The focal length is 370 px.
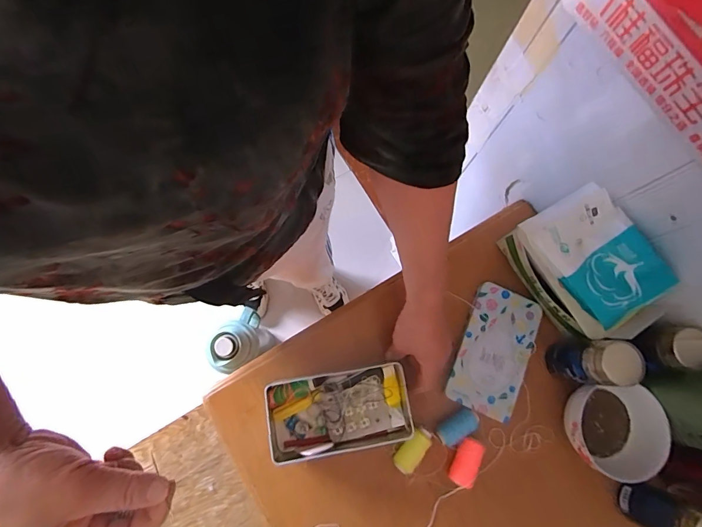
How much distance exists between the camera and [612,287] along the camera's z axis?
1.300ft

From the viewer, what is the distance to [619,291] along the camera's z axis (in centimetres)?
39.8

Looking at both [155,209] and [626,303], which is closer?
[155,209]

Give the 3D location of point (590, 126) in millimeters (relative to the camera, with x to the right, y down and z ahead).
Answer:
(266, -152, 415)

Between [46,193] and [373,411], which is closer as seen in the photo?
[46,193]

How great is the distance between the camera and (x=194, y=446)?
61.7 cm

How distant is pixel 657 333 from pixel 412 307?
11.68 inches

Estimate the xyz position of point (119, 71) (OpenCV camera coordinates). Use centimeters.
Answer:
(-8.5, -7.0, 13.7)

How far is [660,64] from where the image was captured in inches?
12.47

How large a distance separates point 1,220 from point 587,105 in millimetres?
497

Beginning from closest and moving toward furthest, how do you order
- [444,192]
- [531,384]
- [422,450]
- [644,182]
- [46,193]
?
[46,193] < [444,192] < [644,182] < [422,450] < [531,384]

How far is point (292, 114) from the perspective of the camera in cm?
17.3

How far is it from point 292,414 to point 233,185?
355 millimetres

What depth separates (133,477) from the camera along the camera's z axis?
0.788 ft

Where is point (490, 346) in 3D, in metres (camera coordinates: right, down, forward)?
(0.181, 0.108, 0.485)

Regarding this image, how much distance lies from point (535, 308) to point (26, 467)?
1.715ft

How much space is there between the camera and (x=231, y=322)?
88.7 cm

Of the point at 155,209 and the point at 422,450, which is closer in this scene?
the point at 155,209

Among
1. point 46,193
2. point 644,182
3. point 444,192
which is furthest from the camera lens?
point 644,182

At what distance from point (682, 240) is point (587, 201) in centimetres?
9.6

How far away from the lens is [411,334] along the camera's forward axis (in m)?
0.423

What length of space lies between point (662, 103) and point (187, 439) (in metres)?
0.757

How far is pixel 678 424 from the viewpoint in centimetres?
42.8
